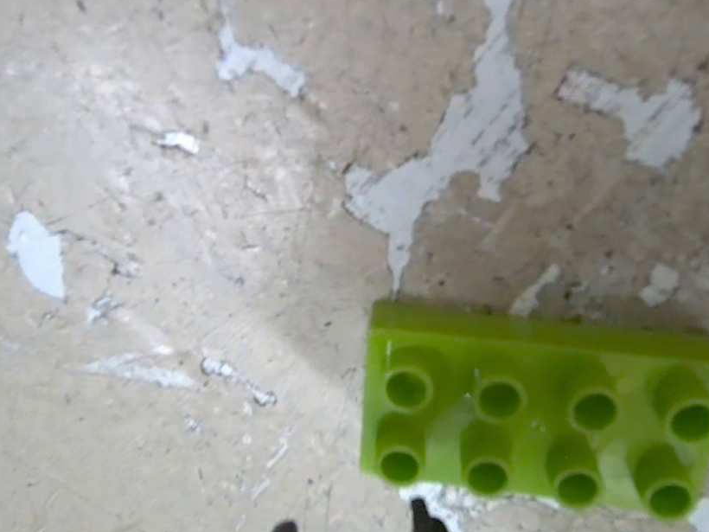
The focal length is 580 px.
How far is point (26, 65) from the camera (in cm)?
10.5
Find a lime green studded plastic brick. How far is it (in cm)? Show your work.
Location: (573, 413)
Edges: (537, 495), (554, 322)
Size in pixels = √((554 − 537)² + (495 − 322)²) = 174 px
Physical size ≈ 3.1 cm
Distance from the camera = focal length × physical size ÷ size in pixels = 580 × 3.1 ÷ 174 = 10.3 cm
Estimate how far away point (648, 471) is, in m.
0.105
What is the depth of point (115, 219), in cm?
11.3
